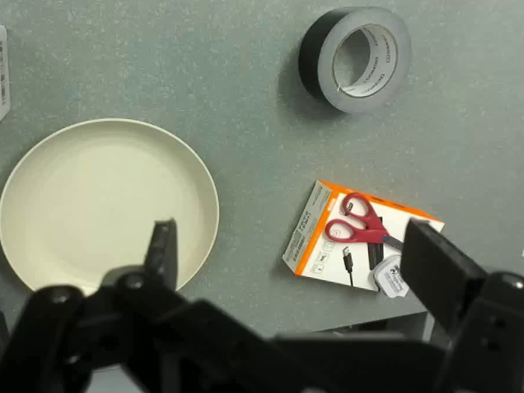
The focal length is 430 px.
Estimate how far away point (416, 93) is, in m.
0.571
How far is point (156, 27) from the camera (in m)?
0.466
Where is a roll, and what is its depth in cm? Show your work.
Pixel: (360, 97)
Opposite edges: (298, 59), (410, 59)
Size in the image = 410 - 298 = 112 px
True size ≈ 12.5 cm
Depth = focal length · true size / size in the image = 430 · 12.5 / 112 = 48.0 cm
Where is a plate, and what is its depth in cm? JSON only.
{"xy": [111, 177], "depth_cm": 51.2}
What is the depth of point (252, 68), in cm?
50.8
